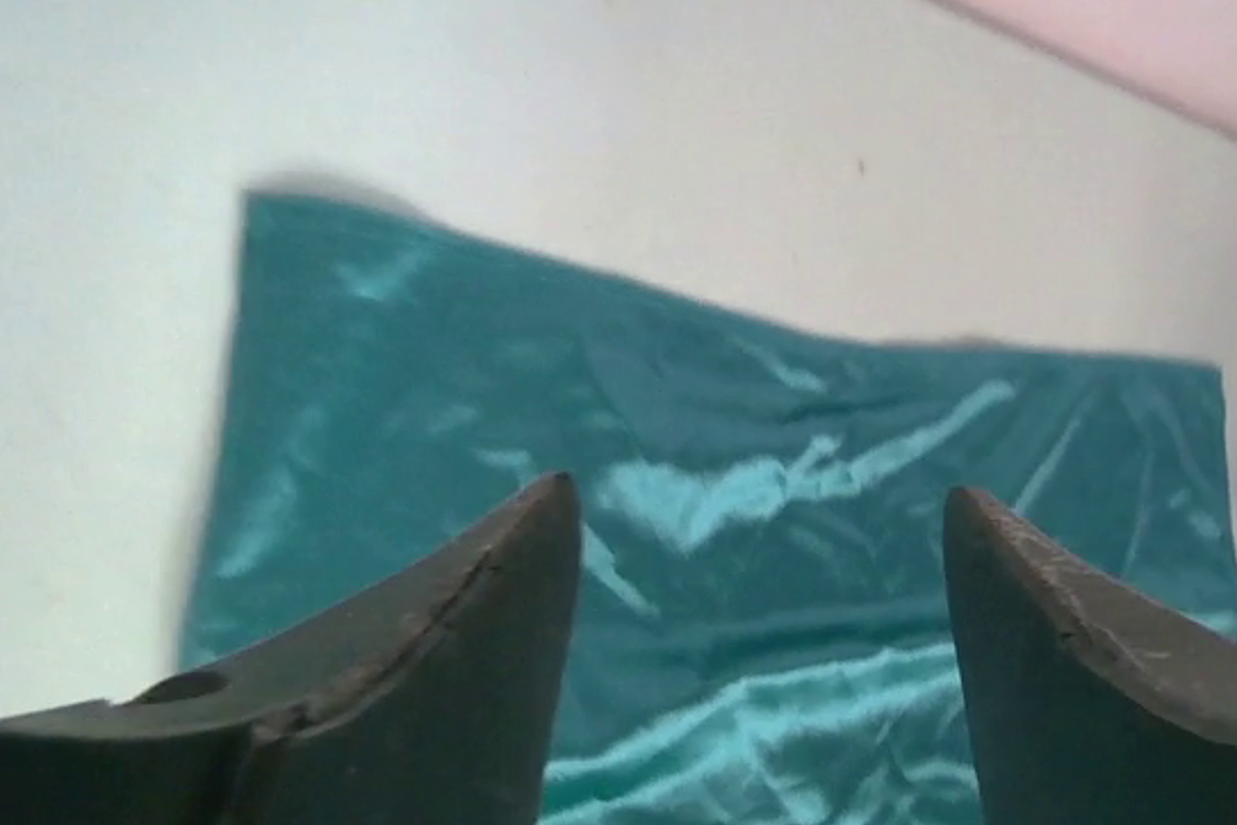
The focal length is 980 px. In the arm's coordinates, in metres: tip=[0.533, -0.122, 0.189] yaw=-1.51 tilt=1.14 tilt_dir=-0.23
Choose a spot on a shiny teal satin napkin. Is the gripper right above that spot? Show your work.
Shiny teal satin napkin: pixel (456, 365)
Going straight down, the gripper lands at: (456, 537)
Gap right in the image ≈ -0.003 m
Gap up in the image ≈ 0.052 m
Image right, in the arm's axes = (cos(yaw), sin(yaw)) = (cos(-1.51), sin(-1.51)) = (0.061, -0.998)
Image up, in the arm's axes = (-sin(yaw), cos(yaw)) = (0.998, 0.061)
Move = gap right × image right + gap up × image up = -0.003 × (0.061, -0.998) + 0.052 × (0.998, 0.061) = (0.052, 0.006) m
Goal = tip + move = (0.533, -0.122) + (0.052, 0.006) = (0.585, -0.116) m
Length of the move = √(0.052² + 0.006²) = 0.052 m
Lined up (within 0.02 m)? 0.052 ≥ 0.02, so no
